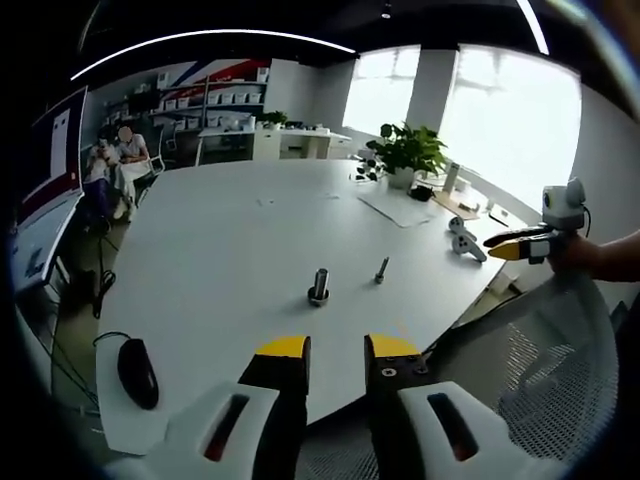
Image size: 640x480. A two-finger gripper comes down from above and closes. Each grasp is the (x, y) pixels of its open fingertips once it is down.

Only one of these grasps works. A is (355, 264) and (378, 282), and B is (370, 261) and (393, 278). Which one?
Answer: B

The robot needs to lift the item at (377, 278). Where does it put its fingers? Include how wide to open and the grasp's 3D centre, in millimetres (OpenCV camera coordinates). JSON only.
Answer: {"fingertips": [[370, 264], [394, 274]], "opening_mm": 51, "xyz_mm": [94, 52, 409]}

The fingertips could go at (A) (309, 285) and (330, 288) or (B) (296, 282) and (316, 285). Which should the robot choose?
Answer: A

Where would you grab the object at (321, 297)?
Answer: [[310, 284], [330, 288]]

